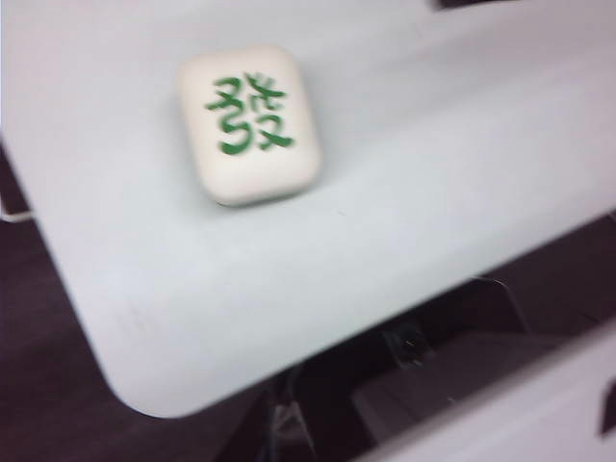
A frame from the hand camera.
Checking: how far is the rounded table at pixel column 404, row 192 from my camera right now? No need to be exact. -> Looks like 357mm.
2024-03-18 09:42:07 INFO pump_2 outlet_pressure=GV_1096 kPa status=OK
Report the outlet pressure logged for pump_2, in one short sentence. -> The outlet pressure logged for pump_2 was GV_1096 kPa.
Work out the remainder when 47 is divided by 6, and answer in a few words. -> a remainder of 5
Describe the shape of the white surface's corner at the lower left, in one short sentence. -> The corner is smoothly rounded.
How much is the distance from the spot at pixel column 433, row 79 to the rounded table at pixel column 404, row 192? No need to be exact. -> Estimated: 102mm.
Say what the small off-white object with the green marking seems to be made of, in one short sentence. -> It seems to be made of hard plastic.
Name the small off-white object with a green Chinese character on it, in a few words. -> a mahjong tile
Tell me the distance from the camera to the spot at pixel column 313, row 335. No need to be exact. -> Maybe 335mm.
